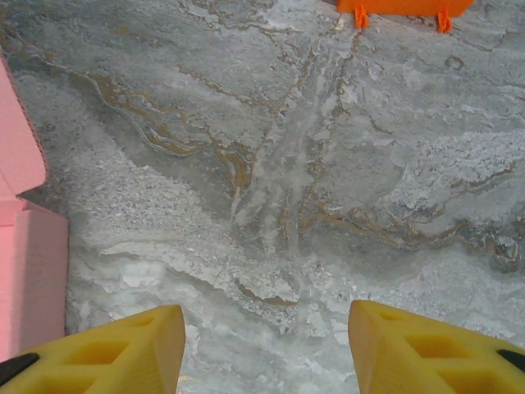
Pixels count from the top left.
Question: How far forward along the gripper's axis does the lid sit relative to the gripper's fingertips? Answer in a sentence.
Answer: Depth-wise, along the approach, the lid lies in front of the fingers by 53 mm.

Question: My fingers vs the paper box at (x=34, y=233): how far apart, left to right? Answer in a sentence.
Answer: The lateral offset of the paper box from the gripper fingertips is 112 mm left.

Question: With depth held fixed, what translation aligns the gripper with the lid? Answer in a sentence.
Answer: Relative to where the gripper currently aims, the lid lies 99 mm left and 29 mm up.

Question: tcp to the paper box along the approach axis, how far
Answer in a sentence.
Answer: Along where the gripper points, the separation between its tips and the paper box is 62 mm.

